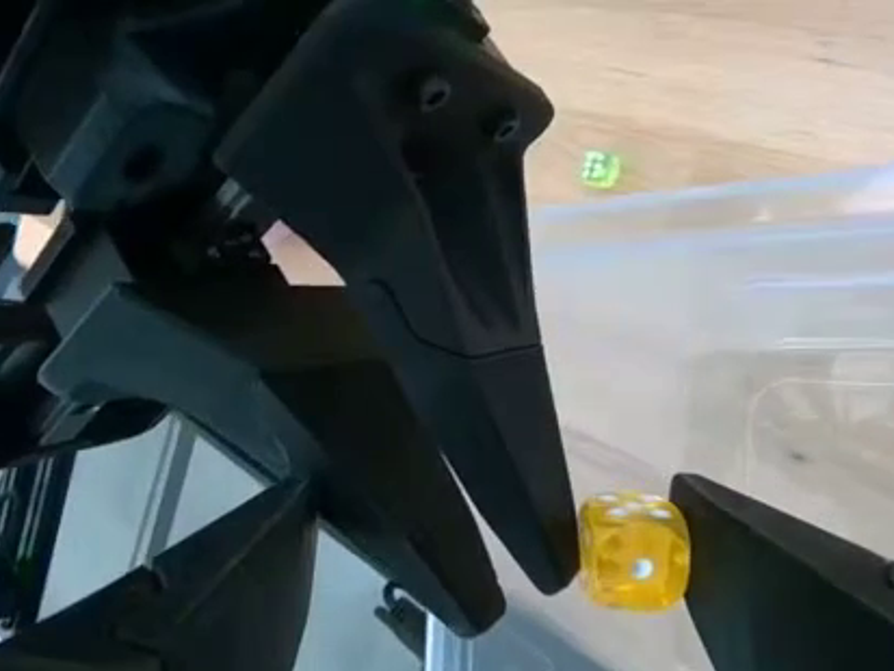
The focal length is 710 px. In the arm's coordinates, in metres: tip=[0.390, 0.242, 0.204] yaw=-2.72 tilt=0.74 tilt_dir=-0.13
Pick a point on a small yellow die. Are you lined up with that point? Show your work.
Small yellow die: at (633, 550)
Spot straight below the gripper: (503, 506)
Gap right in the picture ≈ 0.019 m
Gap up in the picture ≈ -0.005 m
Picture right, in the arm's axes = (cos(yaw), sin(yaw)) = (cos(-2.72), sin(-2.72)) = (-0.912, -0.409)
Picture up, in the arm's axes = (-sin(yaw), cos(yaw)) = (0.409, -0.912)
Move = gap right · picture right + gap up · picture up = 0.019 · (-0.912, -0.409) + (-0.005) · (0.409, -0.912) = (-0.019, -0.003) m
Goal = tip + move = (0.390, 0.242) + (-0.019, -0.003) = (0.371, 0.239) m
Length of the move = √((-0.019)² + (-0.003)²) = 0.019 m
Lined up (within 0.02 m)? 0.019 < 0.02, so yes
